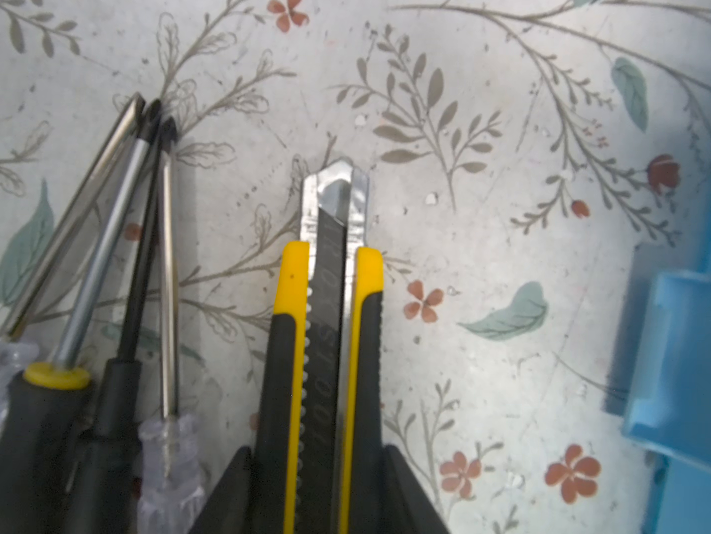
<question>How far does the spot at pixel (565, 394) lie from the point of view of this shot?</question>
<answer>~0.11 m.</answer>
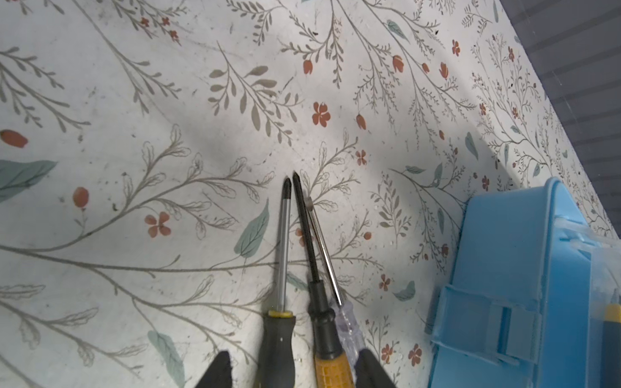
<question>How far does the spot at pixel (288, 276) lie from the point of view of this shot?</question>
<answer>~0.18 m.</answer>
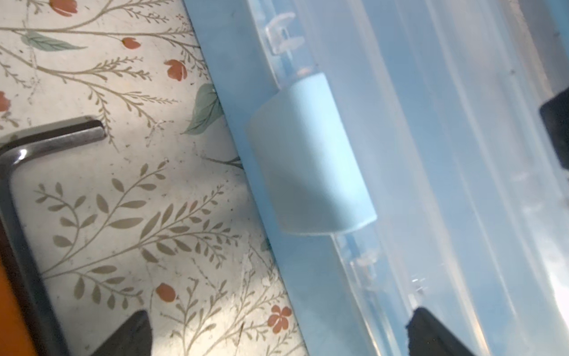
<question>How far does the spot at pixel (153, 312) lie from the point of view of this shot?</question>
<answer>~0.14 m.</answer>
